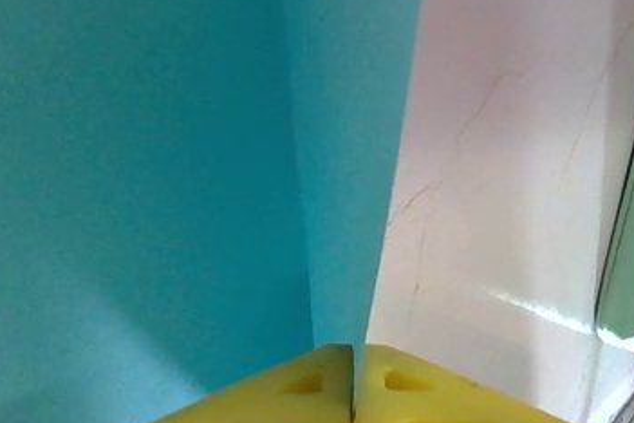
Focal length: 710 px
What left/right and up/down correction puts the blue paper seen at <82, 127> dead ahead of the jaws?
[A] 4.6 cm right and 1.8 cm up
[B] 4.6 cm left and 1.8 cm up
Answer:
[B] 4.6 cm left and 1.8 cm up
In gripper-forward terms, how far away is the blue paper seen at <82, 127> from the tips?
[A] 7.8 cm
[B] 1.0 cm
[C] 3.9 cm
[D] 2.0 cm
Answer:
[C] 3.9 cm
